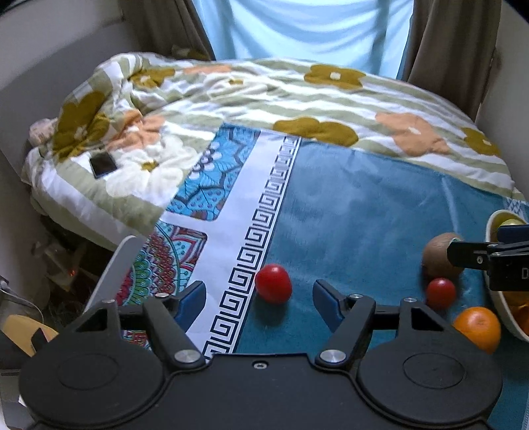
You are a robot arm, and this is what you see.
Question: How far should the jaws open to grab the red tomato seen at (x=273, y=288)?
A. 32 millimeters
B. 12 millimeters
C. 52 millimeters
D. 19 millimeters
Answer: A. 32 millimeters

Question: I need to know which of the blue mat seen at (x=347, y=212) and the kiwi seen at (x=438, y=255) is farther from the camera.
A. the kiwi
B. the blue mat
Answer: B. the blue mat

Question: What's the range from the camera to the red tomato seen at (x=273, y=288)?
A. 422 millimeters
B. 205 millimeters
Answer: B. 205 millimeters

